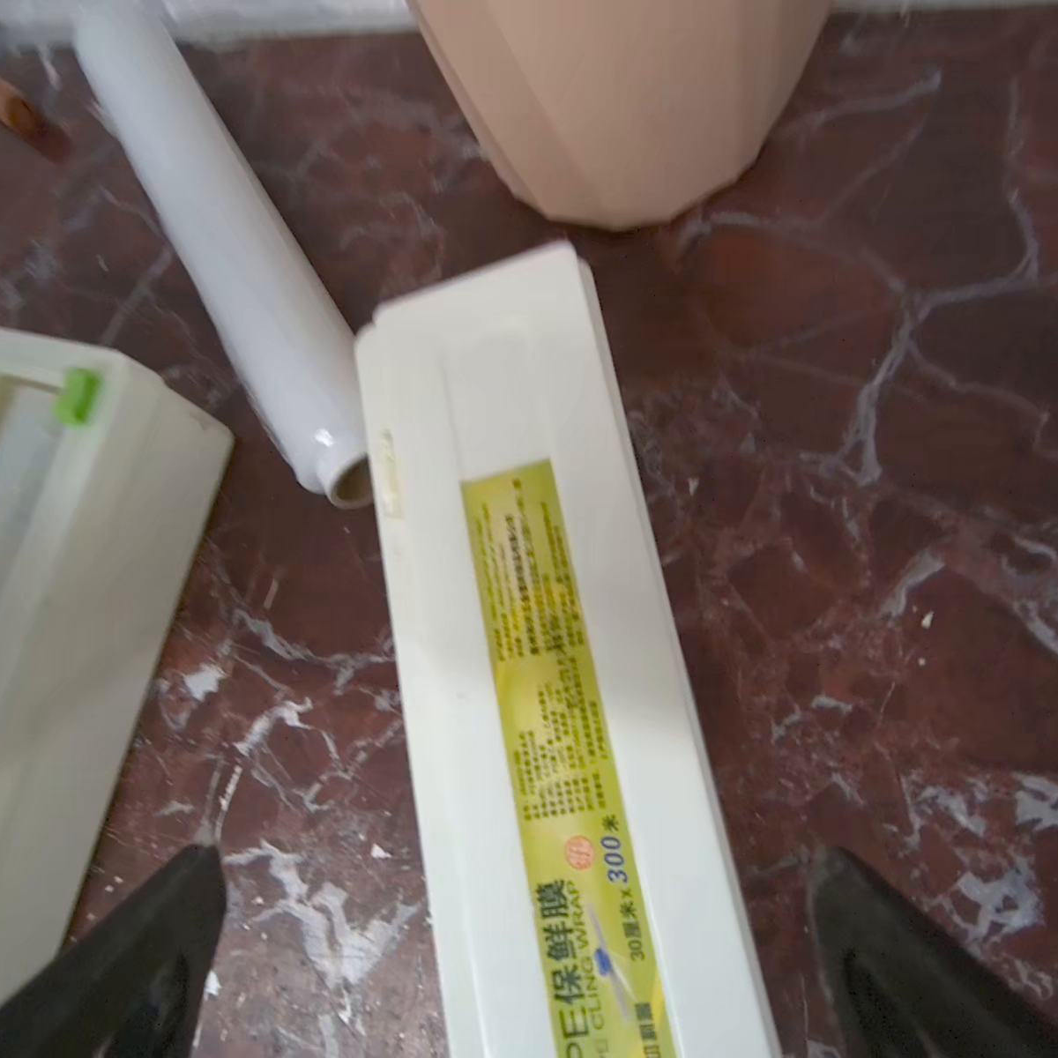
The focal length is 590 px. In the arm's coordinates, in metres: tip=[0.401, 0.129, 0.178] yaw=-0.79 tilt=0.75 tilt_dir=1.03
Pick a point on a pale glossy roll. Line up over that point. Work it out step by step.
Pale glossy roll: pixel (231, 262)
Where the gripper would land: (572, 801)
Error right in the picture ≈ -0.169 m
Error up in the picture ≈ 0.218 m
Picture right, in the arm's axes = (cos(yaw), sin(yaw)) = (cos(-0.79), sin(-0.79)) = (0.704, -0.710)
Picture up, in the arm's axes = (-sin(yaw), cos(yaw)) = (0.710, 0.704)
Move = error right * picture right + error up * picture up = -0.169 * (0.704, -0.710) + 0.218 * (0.710, 0.704) = (0.036, 0.273) m
Target = tip + move = (0.401, 0.129) + (0.036, 0.273) = (0.437, 0.402) m
Distance to move = sqrt(0.036^2 + 0.273^2) = 0.275 m
Lined up to begin with (within 0.02 m)? 0.275 >= 0.02, so no
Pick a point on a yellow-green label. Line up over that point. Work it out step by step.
Yellow-green label: pixel (552, 697)
Where the gripper would land: (572, 801)
Error right in the picture ≈ -0.005 m
Error up in the picture ≈ 0.026 m
Picture right, in the arm's axes = (cos(yaw), sin(yaw)) = (cos(-0.79), sin(-0.79)) = (0.704, -0.710)
Picture up, in the arm's axes = (-sin(yaw), cos(yaw)) = (0.710, 0.704)
Move = error right * picture right + error up * picture up = -0.005 * (0.704, -0.710) + 0.026 * (0.710, 0.704) = (0.015, 0.022) m
Target = tip + move = (0.401, 0.129) + (0.015, 0.022) = (0.416, 0.151) m
Distance to move = sqrt(0.015^2 + 0.022^2) = 0.027 m
Lined up to begin with (within 0.02 m)? 0.027 >= 0.02, so no
